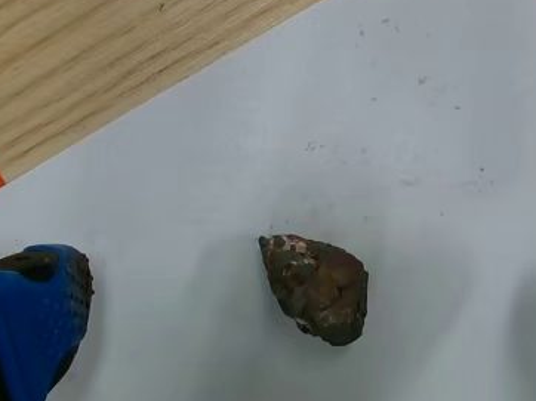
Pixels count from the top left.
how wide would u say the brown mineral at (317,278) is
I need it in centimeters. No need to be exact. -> About 2 centimeters across.
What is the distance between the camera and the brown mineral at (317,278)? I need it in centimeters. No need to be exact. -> Estimated at 11 centimeters.
